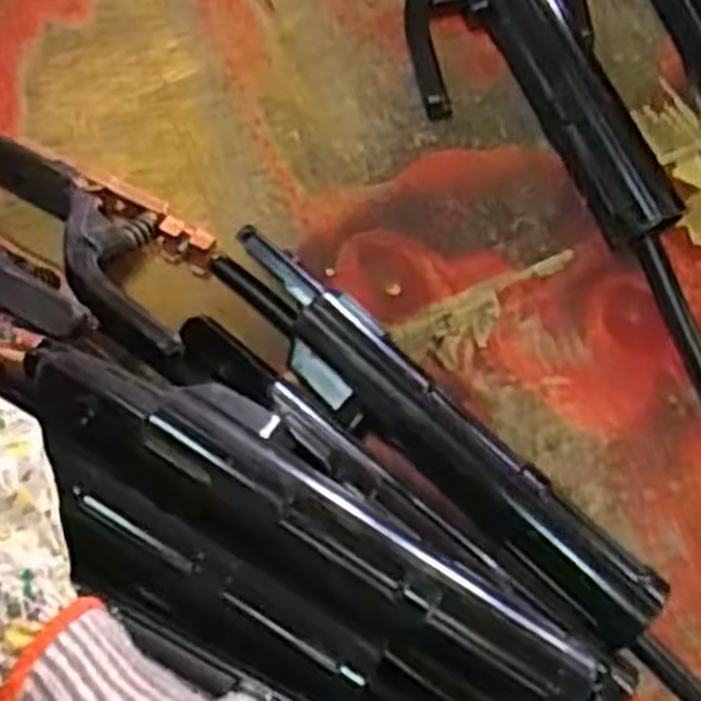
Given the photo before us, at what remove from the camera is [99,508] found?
29.8cm

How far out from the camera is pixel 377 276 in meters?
0.375

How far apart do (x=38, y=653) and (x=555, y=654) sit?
5.86 inches

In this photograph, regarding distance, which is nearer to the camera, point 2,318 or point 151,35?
point 2,318

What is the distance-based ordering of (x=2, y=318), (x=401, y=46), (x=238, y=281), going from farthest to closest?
(x=401, y=46) → (x=238, y=281) → (x=2, y=318)

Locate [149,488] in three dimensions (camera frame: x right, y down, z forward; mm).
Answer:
(-63, 43, 301)

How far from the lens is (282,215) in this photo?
1.250 feet

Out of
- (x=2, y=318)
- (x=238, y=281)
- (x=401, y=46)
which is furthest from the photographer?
(x=401, y=46)

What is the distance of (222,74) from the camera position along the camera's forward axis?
0.395m

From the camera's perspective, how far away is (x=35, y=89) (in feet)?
1.273

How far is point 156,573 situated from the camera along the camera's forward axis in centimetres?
29.8

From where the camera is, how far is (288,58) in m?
0.397

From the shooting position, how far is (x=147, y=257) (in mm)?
369

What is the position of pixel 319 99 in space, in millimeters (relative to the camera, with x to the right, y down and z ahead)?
(-13, -105, 392)

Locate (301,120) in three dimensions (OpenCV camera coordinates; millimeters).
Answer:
(-20, -95, 390)

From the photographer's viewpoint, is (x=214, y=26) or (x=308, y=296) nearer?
(x=308, y=296)

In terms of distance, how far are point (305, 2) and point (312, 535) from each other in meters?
0.232

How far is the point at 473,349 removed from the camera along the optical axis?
0.374 metres

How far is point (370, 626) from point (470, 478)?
6.9 cm

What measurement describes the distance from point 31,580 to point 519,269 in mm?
221

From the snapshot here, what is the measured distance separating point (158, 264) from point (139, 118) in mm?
67

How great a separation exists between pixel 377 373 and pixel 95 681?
15.0cm

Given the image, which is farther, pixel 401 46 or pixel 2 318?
pixel 401 46
